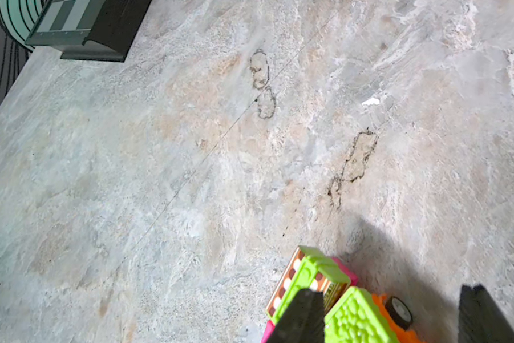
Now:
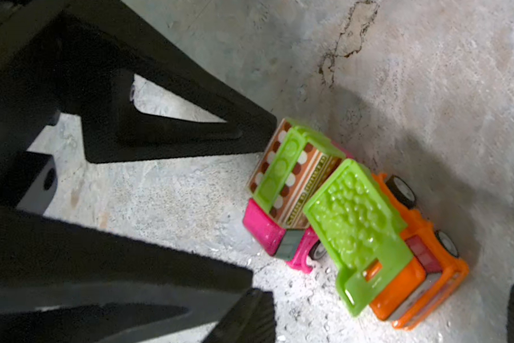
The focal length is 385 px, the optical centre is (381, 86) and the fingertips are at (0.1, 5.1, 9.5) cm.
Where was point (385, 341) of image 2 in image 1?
out of view
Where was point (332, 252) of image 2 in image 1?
out of view
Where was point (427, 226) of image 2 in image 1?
out of view
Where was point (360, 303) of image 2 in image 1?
out of view
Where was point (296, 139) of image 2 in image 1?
[308, 268]
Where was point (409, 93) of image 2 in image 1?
[405, 218]
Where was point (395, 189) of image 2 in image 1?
[392, 311]
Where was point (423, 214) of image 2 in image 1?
[418, 334]
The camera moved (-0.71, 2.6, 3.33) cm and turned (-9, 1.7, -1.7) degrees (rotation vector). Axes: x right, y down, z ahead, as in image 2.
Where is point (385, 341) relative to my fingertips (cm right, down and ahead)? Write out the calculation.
Match in image 1: out of view, so can't triangulate
Estimated depth ≈ 13.8 cm
Right of the camera ≈ 0.1 cm
Down from the camera ≈ 8.5 cm
Offset = (right, down, depth) - fingertips = (0.1, 8.5, 13.8) - (0.1, 5.1, 9.5) = (0.0, 3.4, 4.3) cm
Between the fingers? no
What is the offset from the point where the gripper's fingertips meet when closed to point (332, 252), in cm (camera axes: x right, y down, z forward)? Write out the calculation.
Match in image 1: out of view, so can't triangulate
Estimated depth ≈ 12.5 cm
Right of the camera ≈ -1.6 cm
Down from the camera ≈ 5.0 cm
Offset = (right, down, depth) - fingertips = (-1.6, 5.0, 12.5) - (0.1, 5.1, 9.5) = (-1.7, -0.1, 3.0) cm
Between the fingers? no
